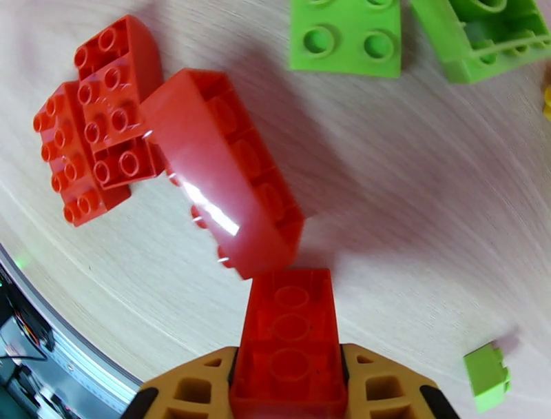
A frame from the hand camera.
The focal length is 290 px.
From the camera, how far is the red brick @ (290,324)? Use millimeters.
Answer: About 85 mm
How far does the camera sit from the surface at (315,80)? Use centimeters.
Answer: About 9.0 cm
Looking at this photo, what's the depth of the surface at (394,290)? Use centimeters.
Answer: About 11.8 cm
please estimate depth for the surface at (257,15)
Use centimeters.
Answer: About 8.2 cm
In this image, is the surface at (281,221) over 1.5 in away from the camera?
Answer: Yes
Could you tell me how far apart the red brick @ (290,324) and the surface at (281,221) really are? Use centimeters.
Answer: About 3.2 cm
